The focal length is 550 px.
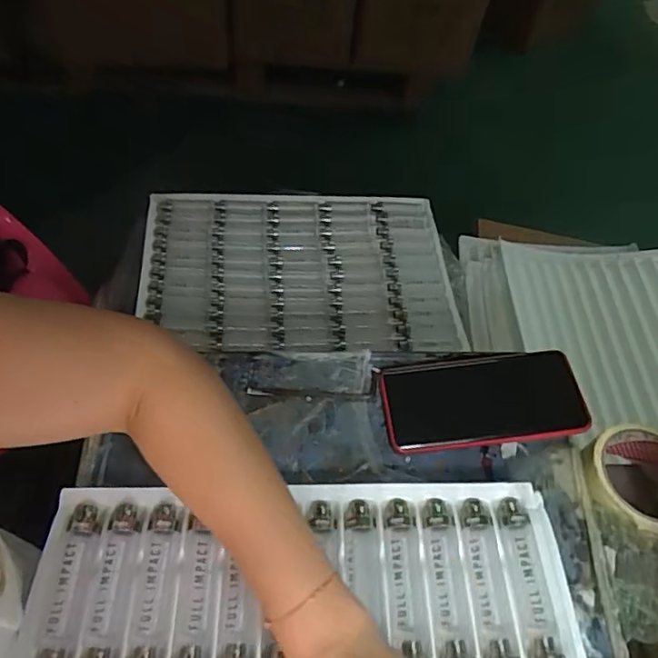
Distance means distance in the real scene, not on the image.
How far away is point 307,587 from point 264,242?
658 millimetres

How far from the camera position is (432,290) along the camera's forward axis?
84.9 centimetres

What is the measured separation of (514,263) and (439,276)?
0.172 m

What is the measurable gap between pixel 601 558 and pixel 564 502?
1.80 inches

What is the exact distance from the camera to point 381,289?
0.853 meters

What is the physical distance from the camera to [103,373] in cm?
28.9

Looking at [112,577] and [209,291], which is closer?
[112,577]

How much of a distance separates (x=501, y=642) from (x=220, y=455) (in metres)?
0.211

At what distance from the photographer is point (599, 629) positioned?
1.252 feet

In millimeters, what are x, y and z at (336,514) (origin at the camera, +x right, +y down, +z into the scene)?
(5, 129, 383)

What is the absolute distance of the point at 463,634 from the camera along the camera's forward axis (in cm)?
34.4

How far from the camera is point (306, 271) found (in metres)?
0.865

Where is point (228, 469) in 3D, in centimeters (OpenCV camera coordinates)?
(-5.8, 8.1, 31.7)

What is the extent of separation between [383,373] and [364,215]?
1.651 feet

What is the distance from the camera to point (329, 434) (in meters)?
0.455

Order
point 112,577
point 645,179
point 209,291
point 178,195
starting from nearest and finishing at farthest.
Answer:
point 112,577 < point 209,291 < point 178,195 < point 645,179

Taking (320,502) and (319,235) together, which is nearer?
(320,502)

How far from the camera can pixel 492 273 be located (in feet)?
3.137

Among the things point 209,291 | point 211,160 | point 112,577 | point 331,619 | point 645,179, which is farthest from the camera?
point 211,160

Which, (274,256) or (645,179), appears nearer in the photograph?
(274,256)

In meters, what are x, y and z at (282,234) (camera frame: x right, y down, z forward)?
(-0.076, -0.154, 0.899)

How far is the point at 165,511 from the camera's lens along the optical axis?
1.250 ft
